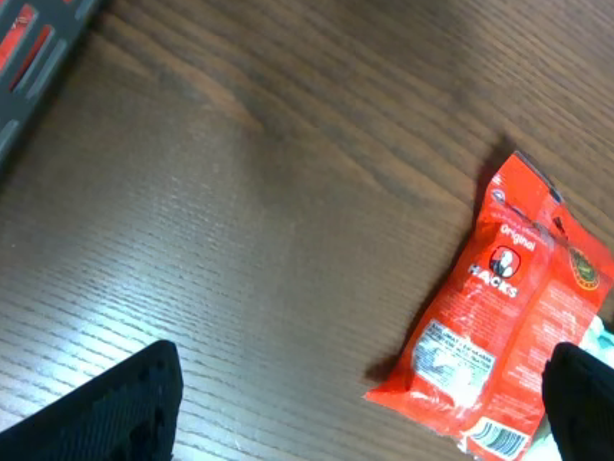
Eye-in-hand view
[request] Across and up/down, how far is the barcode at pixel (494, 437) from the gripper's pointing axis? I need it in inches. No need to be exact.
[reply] To line the gripper up with the barcode at pixel (494, 437) in its own frame, it should move 3 inches right and 7 inches down.
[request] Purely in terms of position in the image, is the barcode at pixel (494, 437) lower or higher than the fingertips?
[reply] In the image, the barcode at pixel (494, 437) appears lower than the fingertips.
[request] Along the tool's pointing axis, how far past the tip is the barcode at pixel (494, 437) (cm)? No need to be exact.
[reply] The barcode at pixel (494, 437) is 11 centimetres ahead.
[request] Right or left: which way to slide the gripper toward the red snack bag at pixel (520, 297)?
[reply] right
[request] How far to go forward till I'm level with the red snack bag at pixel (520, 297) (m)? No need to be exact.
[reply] Looks like 0.14 metres.
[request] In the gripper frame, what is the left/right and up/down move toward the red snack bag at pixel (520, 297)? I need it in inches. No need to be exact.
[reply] Move the gripper 4 inches right and 4 inches down.
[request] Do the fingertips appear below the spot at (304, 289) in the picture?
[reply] Yes.
